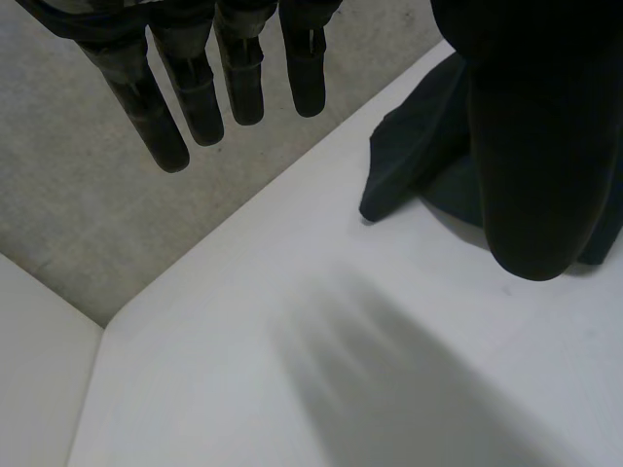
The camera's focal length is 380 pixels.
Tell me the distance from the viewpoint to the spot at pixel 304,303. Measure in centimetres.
34.6 centimetres, roughly.
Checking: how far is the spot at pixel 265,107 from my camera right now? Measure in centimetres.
I'd estimate 65.6 centimetres.
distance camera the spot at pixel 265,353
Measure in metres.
It's about 0.323 metres away.
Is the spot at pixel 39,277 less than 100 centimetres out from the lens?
Yes
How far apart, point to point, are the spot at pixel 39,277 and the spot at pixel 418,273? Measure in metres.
Just about 0.613 metres.
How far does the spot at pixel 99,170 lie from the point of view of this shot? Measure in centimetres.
Its depth is about 59.7 centimetres.
